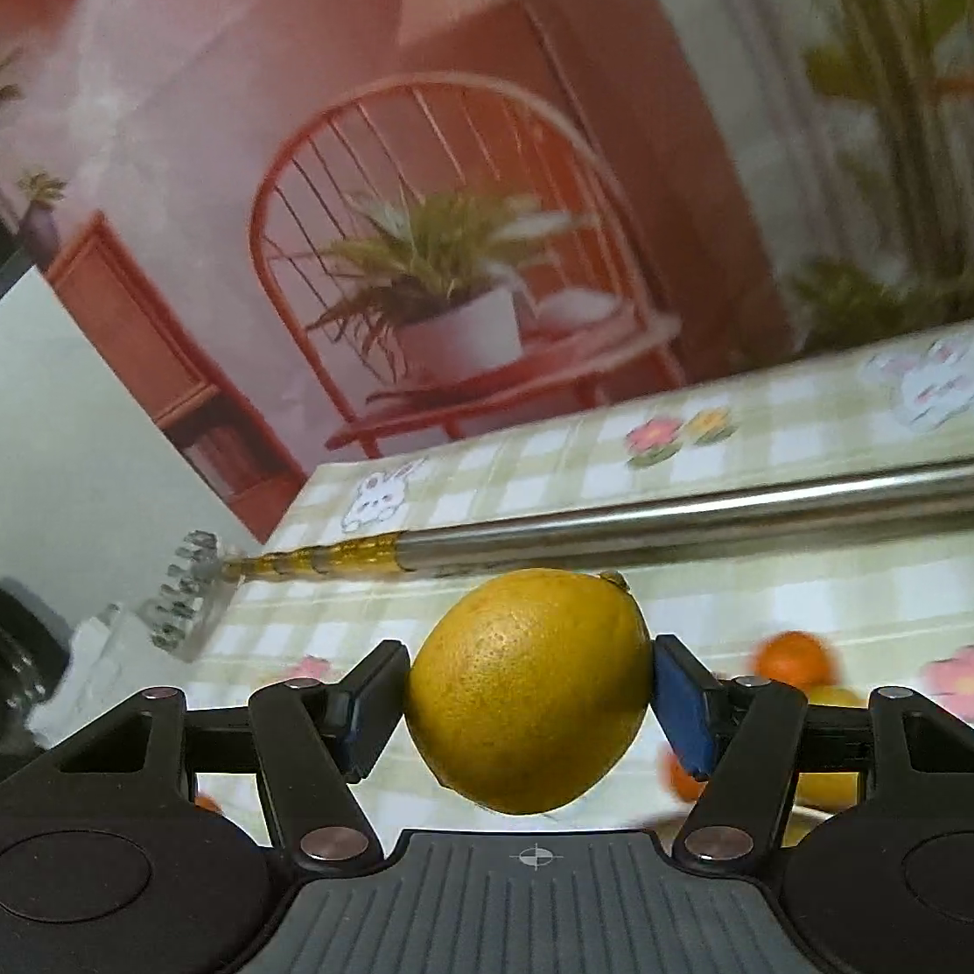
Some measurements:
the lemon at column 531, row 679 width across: 48 millimeters.
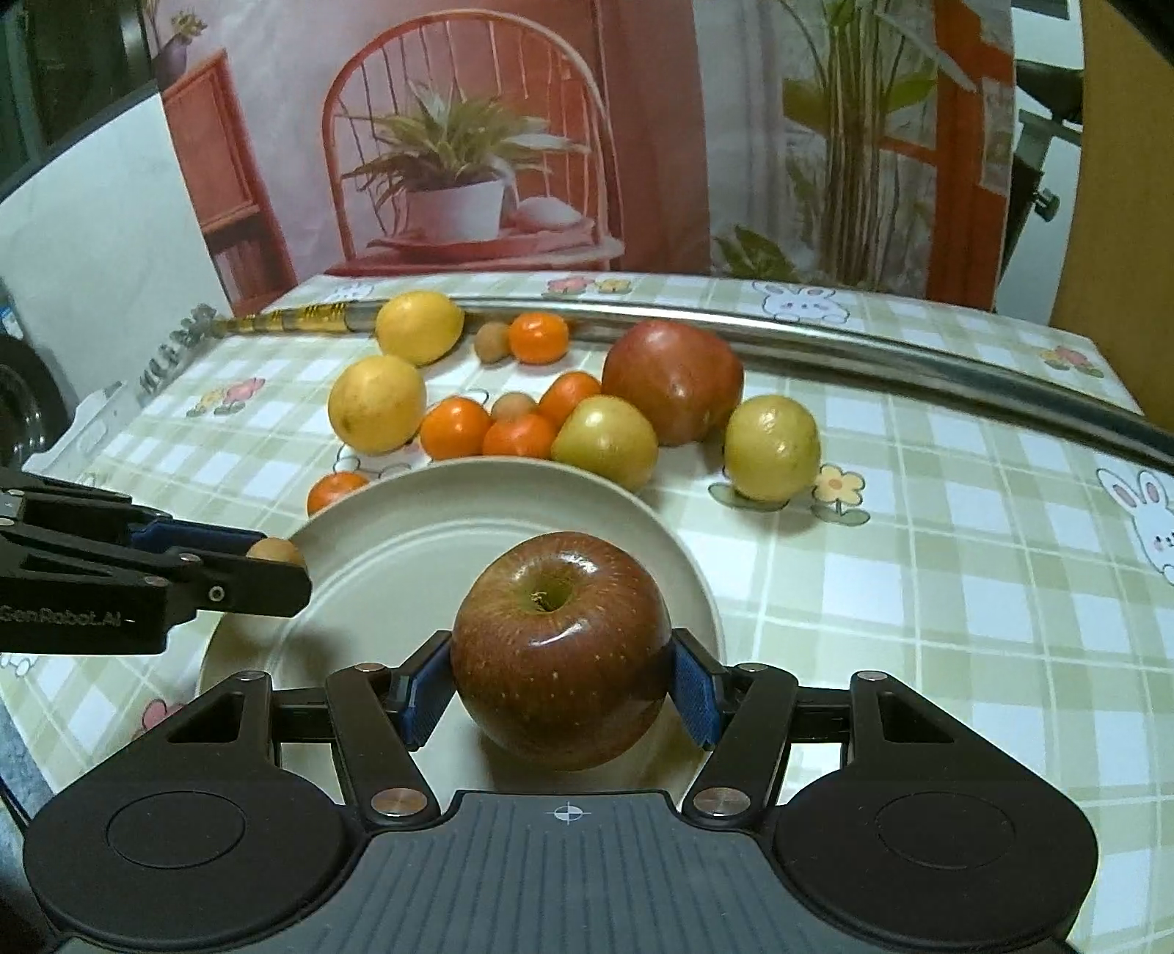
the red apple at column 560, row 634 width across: 54 millimeters.
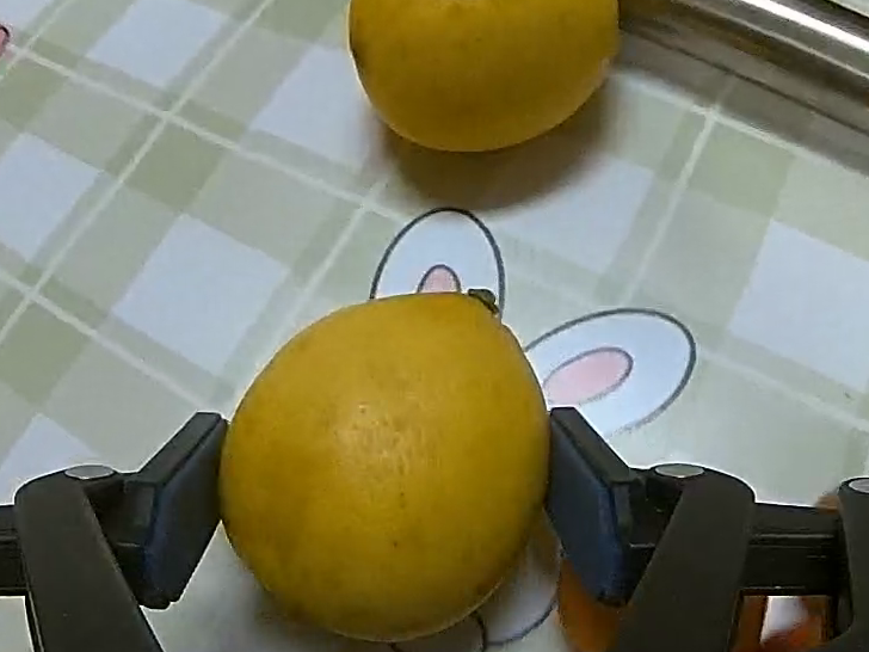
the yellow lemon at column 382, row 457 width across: 47 millimeters.
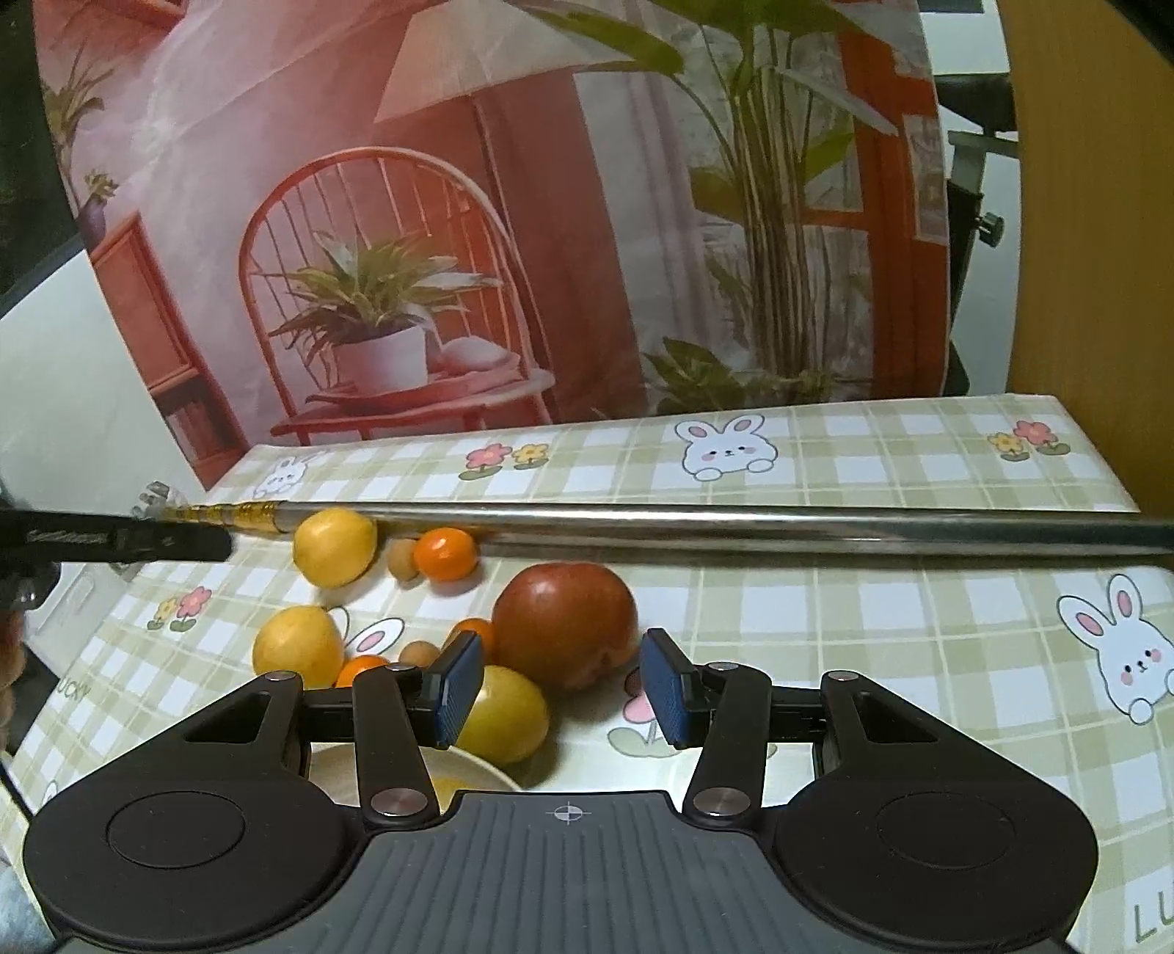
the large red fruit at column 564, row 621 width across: 68 millimeters.
